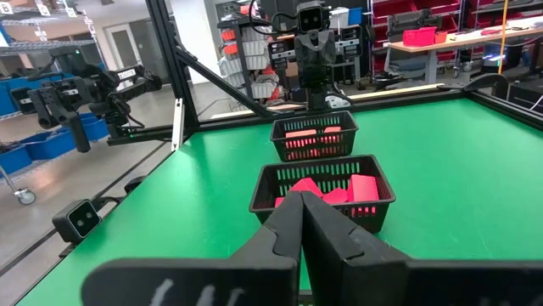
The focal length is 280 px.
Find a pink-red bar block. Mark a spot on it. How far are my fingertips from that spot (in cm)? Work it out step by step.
Where the fingertips would meet: pixel (298, 200), depth ≈ 10.9 cm
Pink-red bar block: pixel (362, 192), depth ≈ 30.5 cm
Forward = object depth - fingertip depth = 30.5 - 10.9 = 19.6 cm
Right of the fingertips ≈ 9.1 cm
Down from the fingertips ≈ 2.4 cm
Total distance = √(forward² + right² + down²) = √(19.6² + 9.1² + 2.4²) = 21.7 cm
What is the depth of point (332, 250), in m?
0.065
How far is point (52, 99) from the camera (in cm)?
62.0
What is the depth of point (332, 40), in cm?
53.8
